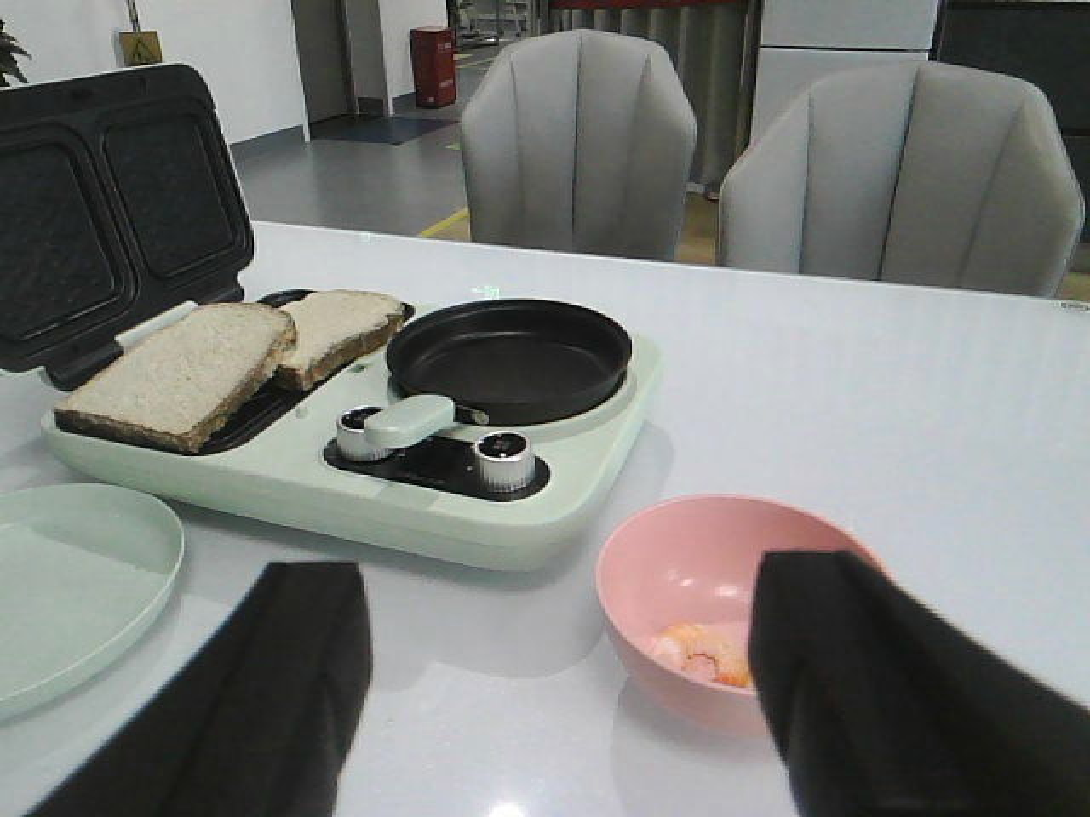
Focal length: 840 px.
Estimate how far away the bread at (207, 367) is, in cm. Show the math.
True span ≈ 13.4 cm
Edges: (111, 438), (283, 312)
Span in pixels = √((283 - 111)² + (438 - 312)²) = 213 px
Distance from the camera = focal length · true span / span in pixels = 840 · 13.4 / 213 = 52.8 cm
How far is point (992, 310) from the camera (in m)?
0.806
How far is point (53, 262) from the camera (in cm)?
54.3
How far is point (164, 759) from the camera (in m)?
0.070
